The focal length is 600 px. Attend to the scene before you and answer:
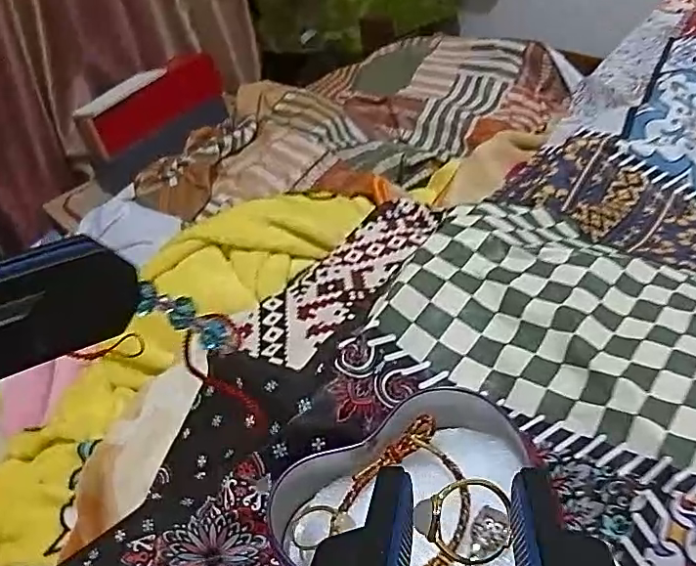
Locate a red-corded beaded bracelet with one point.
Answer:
[198, 327]

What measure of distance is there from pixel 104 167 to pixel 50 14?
0.698 meters

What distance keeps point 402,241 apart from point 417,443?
0.572 ft

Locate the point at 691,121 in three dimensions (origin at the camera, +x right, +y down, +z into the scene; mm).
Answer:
(288, -147, 447)

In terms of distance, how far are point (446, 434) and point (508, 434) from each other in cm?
2.5

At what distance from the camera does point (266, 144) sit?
33.49 inches

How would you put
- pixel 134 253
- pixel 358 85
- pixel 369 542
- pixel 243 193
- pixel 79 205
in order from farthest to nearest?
1. pixel 79 205
2. pixel 358 85
3. pixel 243 193
4. pixel 134 253
5. pixel 369 542

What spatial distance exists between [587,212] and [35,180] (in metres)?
1.538

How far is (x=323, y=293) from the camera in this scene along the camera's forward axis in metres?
0.347

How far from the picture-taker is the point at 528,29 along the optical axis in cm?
158.0

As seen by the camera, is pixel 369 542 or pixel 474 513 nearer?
pixel 369 542

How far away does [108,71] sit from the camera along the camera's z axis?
1603 millimetres

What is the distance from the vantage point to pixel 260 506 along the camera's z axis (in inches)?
9.34

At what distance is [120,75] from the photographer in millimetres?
1635

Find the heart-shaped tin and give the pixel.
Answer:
(374,455)

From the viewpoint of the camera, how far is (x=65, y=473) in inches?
15.83

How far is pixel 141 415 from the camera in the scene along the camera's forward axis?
1.155 ft

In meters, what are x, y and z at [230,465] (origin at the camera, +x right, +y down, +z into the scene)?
(-0.058, 0.085, 0.277)

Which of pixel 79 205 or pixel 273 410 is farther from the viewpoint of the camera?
pixel 79 205
